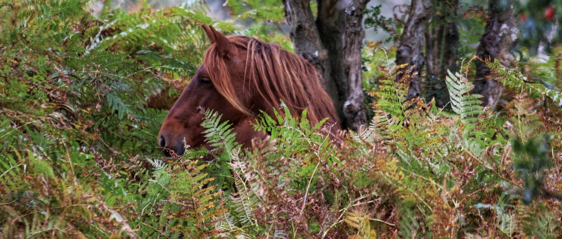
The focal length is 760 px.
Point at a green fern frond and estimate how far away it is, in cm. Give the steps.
Location: (463, 97)
Edges: (449, 71), (474, 120)
Size in pixels = √((474 − 449)² + (120 − 71)²) = 55 px
Actual size ≈ 26.0 cm
Distance = focal length × actual size / size in pixels = 760 × 26.0 / 55 = 359.3 cm
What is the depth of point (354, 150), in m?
3.291
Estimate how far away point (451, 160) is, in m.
3.178
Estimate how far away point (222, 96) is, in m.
4.963
